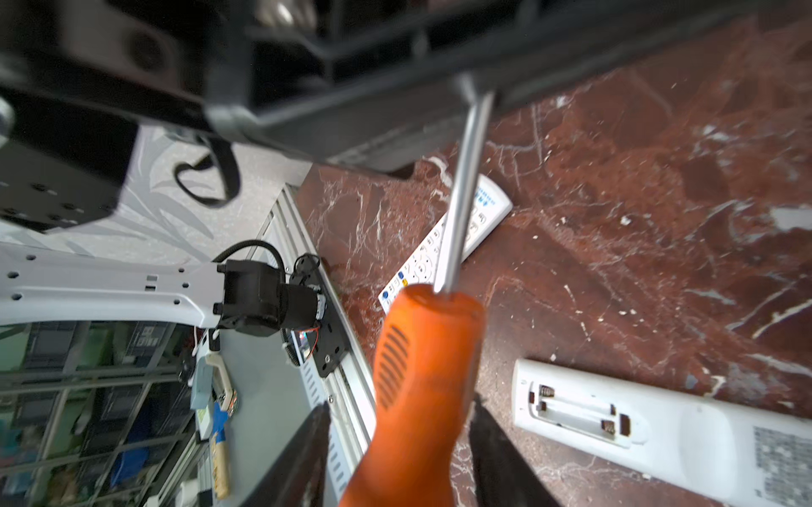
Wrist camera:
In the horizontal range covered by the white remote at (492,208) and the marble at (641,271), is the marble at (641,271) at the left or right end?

Right

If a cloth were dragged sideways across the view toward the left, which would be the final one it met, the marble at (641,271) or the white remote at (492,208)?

The white remote

